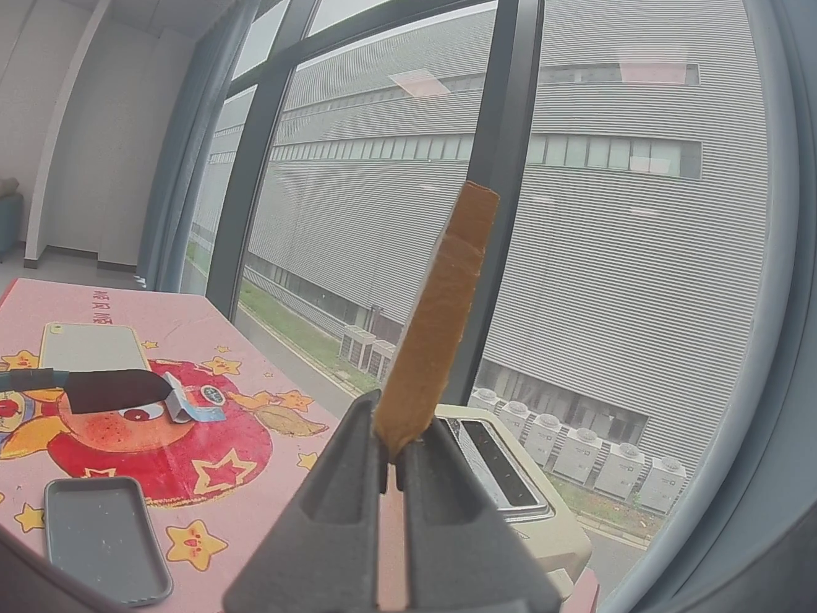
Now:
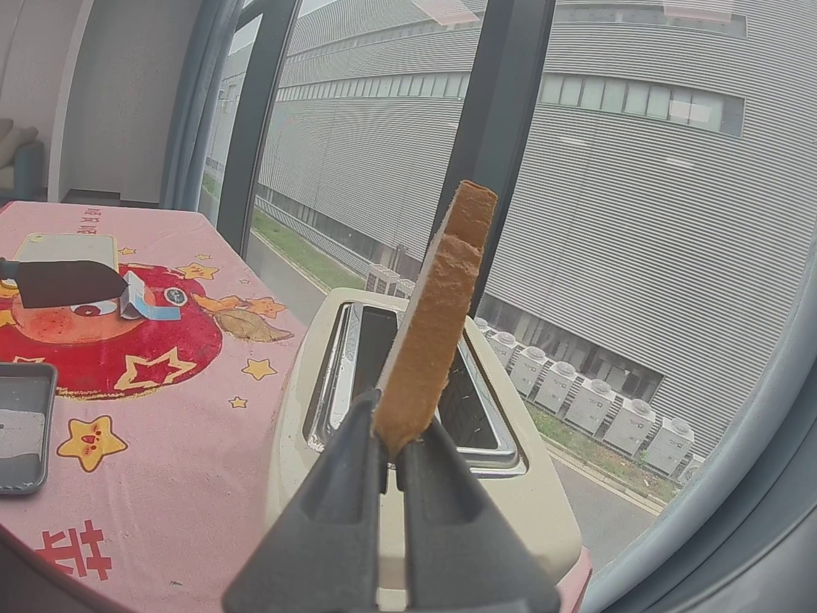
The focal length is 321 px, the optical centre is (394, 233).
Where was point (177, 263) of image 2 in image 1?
[201, 358]
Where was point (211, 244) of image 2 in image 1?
[225, 333]
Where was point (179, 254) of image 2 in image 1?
[199, 347]
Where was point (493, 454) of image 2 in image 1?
[531, 508]
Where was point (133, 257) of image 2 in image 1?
[157, 352]
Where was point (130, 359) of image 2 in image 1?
[197, 464]
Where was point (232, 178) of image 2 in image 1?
[222, 251]
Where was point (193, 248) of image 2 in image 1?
[210, 340]
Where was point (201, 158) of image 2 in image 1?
[187, 226]
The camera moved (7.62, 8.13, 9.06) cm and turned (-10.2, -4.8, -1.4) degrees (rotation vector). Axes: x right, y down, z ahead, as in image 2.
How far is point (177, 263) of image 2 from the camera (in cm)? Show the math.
Same point in image 1: (201, 358)
Lens distortion: too large to triangulate
Depth by eye ≈ 56.7 cm
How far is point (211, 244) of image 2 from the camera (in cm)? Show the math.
Same point in image 1: (225, 333)
Lens distortion: too large to triangulate
Depth by eye ≈ 72.8 cm
